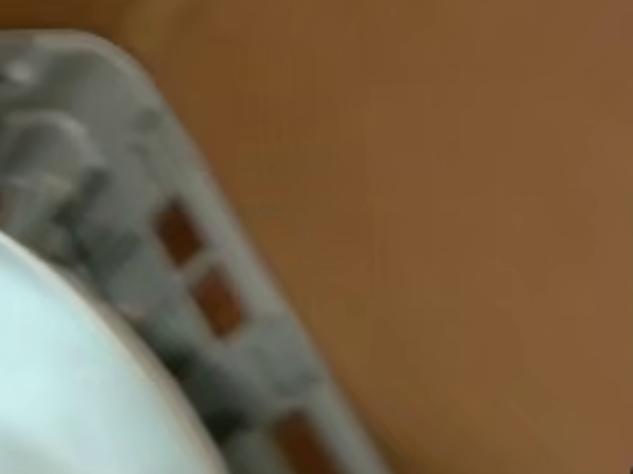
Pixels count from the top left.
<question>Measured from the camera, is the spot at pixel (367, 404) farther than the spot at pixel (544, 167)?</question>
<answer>Yes</answer>
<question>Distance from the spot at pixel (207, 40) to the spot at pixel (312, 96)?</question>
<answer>8.3 centimeters</answer>
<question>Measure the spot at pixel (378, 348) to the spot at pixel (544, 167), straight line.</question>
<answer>12.2 centimeters</answer>
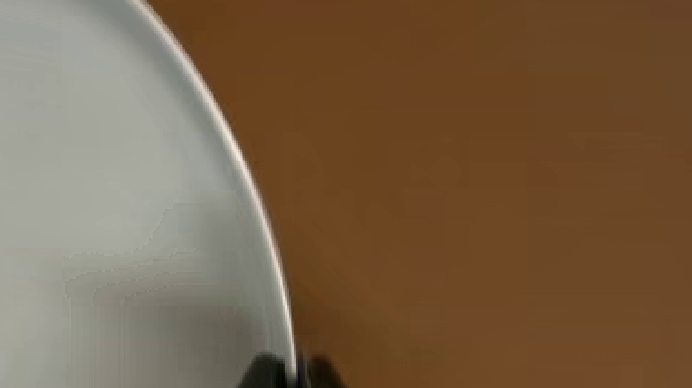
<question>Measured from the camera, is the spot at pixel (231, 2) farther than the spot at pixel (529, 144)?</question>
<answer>Yes</answer>
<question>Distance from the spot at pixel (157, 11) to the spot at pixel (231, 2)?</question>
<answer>6.8 centimeters</answer>
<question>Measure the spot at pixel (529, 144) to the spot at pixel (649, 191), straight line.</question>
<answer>6.5 centimeters</answer>
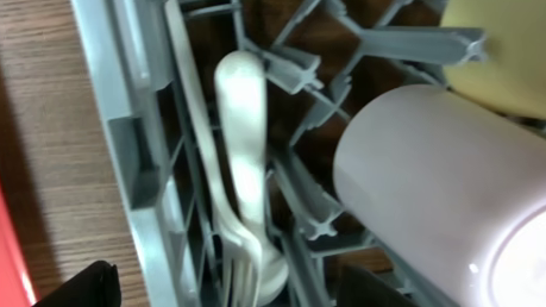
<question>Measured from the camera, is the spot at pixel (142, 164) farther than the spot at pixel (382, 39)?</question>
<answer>No</answer>
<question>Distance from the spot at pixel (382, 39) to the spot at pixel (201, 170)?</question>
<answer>10.8 centimeters</answer>
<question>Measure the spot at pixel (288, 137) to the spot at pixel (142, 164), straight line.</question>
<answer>10.5 centimeters</answer>
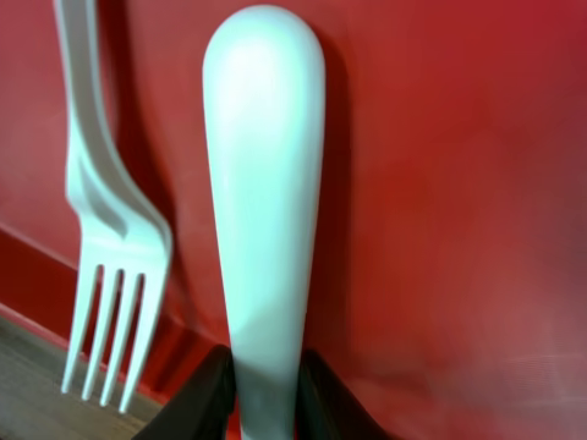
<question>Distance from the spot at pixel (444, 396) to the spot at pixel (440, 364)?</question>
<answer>1.0 centimeters</answer>
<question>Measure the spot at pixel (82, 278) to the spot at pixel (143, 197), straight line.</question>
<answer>3.4 centimeters</answer>
